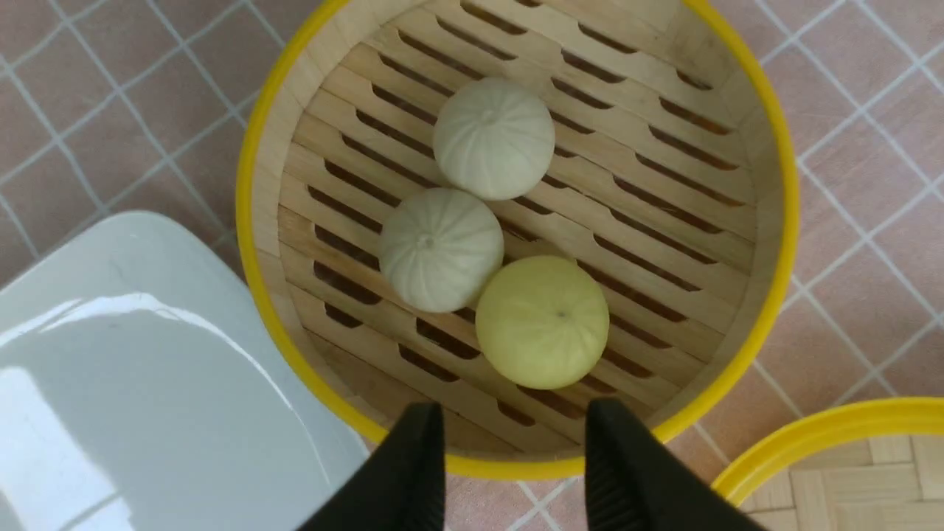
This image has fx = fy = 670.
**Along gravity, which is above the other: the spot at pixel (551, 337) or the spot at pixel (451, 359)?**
spot at pixel (551, 337)

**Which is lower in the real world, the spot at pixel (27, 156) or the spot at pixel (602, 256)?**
spot at pixel (27, 156)

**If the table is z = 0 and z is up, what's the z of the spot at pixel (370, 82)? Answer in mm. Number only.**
28

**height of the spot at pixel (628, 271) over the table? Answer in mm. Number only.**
27

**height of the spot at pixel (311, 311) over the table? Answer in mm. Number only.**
28

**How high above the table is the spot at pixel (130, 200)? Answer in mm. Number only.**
0

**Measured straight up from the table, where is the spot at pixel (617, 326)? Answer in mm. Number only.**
27

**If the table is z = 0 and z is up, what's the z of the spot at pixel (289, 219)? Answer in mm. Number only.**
28

